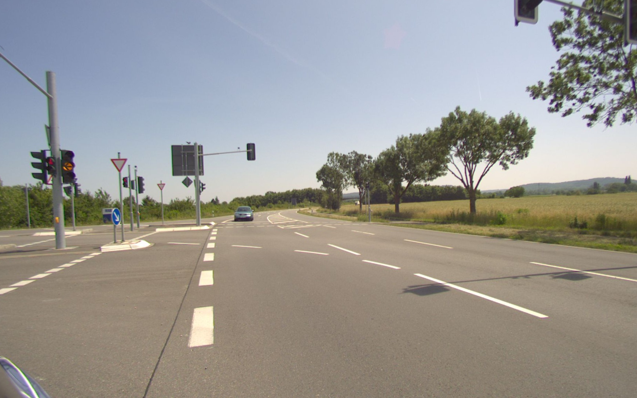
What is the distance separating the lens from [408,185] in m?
40.1

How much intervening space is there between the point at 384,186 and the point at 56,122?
39295mm

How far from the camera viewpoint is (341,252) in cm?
1149

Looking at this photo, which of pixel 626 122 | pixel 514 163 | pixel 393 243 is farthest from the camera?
pixel 514 163

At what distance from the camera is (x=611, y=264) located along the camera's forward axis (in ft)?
27.9

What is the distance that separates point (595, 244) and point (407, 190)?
105 ft

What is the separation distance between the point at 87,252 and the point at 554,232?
76.1 ft

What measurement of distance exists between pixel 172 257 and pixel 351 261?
17.6 feet

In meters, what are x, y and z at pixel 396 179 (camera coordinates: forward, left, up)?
(40.35, -8.66, 2.07)

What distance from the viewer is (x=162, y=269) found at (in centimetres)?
894

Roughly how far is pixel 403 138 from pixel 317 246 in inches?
1216

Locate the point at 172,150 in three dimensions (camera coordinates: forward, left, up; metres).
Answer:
(27.54, 10.92, 3.55)

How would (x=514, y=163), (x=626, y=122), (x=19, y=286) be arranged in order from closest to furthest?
1. (x=19, y=286)
2. (x=626, y=122)
3. (x=514, y=163)

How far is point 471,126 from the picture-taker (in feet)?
95.5

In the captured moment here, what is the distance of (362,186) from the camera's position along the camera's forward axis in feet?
178

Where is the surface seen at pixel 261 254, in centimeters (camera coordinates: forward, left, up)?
(1149, 179, -169)

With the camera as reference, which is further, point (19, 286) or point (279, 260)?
point (279, 260)

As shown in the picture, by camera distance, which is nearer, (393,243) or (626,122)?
(393,243)

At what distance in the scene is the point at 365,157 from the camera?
2307 inches

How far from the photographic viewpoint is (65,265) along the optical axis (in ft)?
31.9

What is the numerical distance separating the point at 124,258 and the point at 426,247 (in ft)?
32.1

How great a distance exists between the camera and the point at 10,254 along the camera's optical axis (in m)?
12.9

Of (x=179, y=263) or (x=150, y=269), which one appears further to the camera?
(x=179, y=263)
